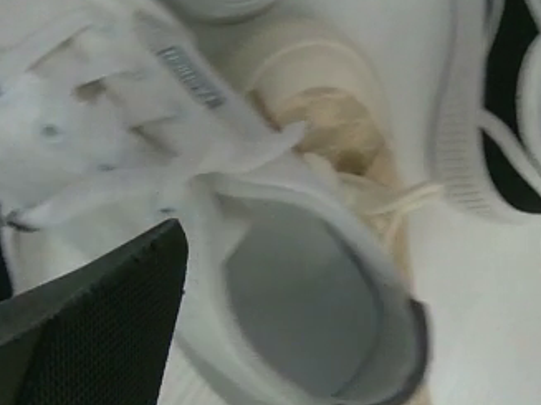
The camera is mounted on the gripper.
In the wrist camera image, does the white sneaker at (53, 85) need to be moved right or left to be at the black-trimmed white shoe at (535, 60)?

Right.

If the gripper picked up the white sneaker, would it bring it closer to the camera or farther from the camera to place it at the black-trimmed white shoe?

Farther.

